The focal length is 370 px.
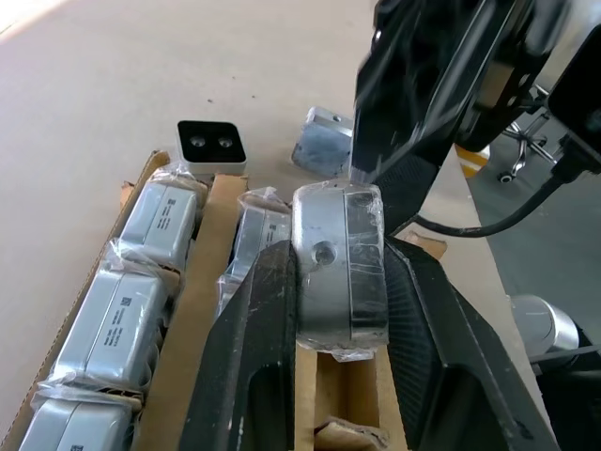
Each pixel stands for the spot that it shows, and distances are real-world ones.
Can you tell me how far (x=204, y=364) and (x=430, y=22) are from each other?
9.9cm

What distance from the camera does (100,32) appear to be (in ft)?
0.927

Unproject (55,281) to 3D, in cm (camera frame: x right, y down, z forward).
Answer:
(-11.0, 2.4, 16.4)

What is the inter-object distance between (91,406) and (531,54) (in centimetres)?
17.5

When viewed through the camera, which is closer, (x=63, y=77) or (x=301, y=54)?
(x=63, y=77)

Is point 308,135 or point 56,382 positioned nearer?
point 56,382

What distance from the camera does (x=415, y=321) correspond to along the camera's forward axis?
0.220 ft

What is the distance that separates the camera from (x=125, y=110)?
24.2 cm

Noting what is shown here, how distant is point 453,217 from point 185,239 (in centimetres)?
20.9

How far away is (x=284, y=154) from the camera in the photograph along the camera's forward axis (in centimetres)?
26.8

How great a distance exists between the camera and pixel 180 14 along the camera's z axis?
0.335 m

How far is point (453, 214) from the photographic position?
28.7 cm

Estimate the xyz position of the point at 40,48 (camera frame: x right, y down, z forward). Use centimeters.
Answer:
(-18.1, -12.5, 25.1)

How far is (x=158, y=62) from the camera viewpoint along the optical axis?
283 millimetres

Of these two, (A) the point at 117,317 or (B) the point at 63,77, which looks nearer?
(A) the point at 117,317

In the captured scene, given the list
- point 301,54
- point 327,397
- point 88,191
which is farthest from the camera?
point 301,54

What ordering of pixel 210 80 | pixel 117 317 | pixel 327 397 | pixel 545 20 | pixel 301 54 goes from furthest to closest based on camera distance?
pixel 301 54
pixel 210 80
pixel 327 397
pixel 117 317
pixel 545 20

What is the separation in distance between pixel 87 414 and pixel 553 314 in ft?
1.543

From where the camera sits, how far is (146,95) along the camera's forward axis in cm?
25.7

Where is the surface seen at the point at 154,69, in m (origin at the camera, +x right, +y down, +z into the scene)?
(-0.111, -0.120, 0.276)

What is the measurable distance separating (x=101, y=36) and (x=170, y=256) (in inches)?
9.05

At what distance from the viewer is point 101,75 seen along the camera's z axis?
255 millimetres
